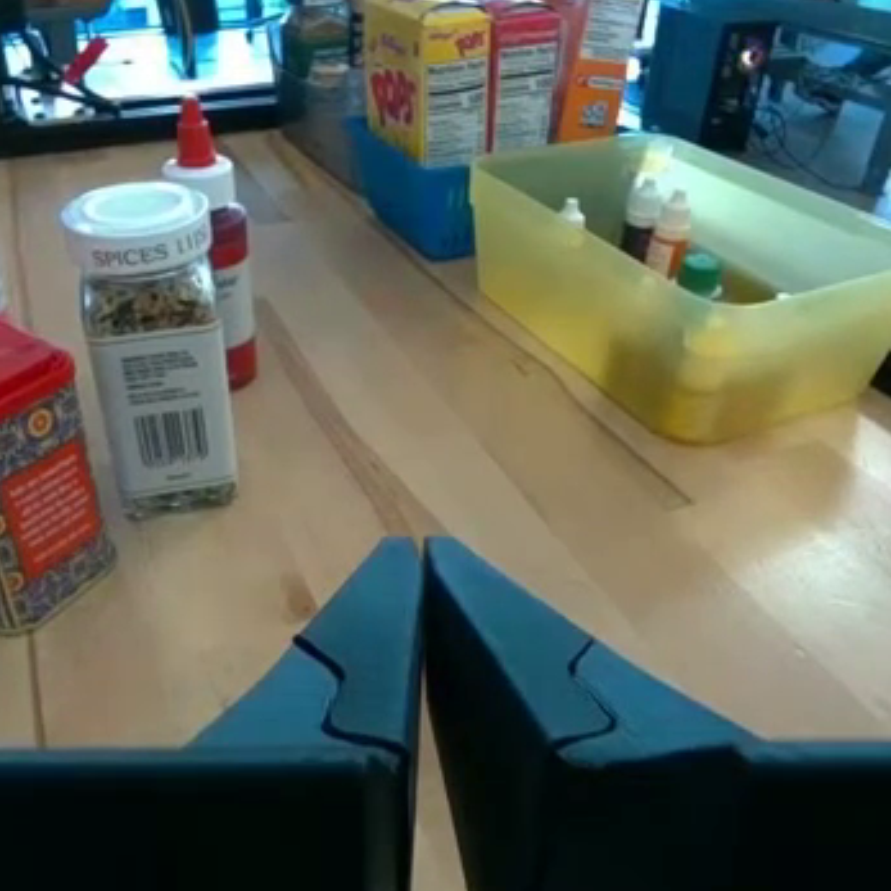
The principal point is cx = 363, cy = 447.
Please provide the camera-relative position of the spice jar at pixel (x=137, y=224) as an (x, y, z) triple in millimeters, using the convention x right, y down, z forward. -> -64, -64, 243
What are the camera-frame x, y, z coordinates of the red bottle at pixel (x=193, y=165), in millimeters? The axes are x right, y down, z forward. -> -62, -107, 319
